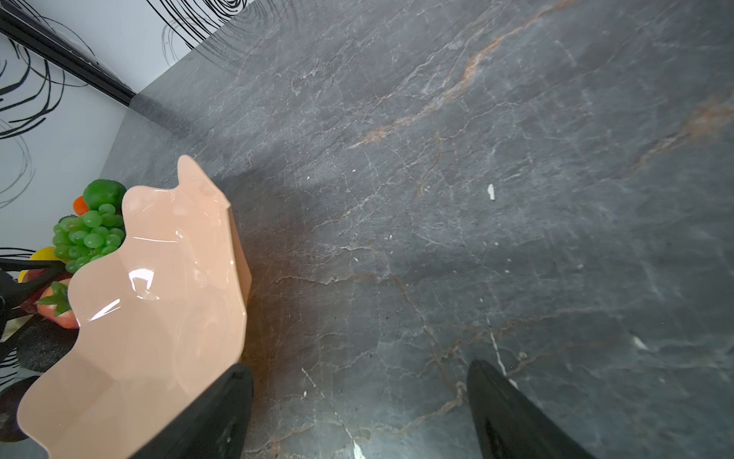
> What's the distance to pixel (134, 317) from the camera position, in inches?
9.5 inches, roughly.
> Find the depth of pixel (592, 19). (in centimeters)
Estimated at 14.7 centimeters.
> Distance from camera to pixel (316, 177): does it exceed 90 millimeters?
yes
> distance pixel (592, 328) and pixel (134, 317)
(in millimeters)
I'd say 349 millimeters.
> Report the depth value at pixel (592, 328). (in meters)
I'd say 0.110 meters.
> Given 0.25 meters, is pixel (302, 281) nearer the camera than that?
yes
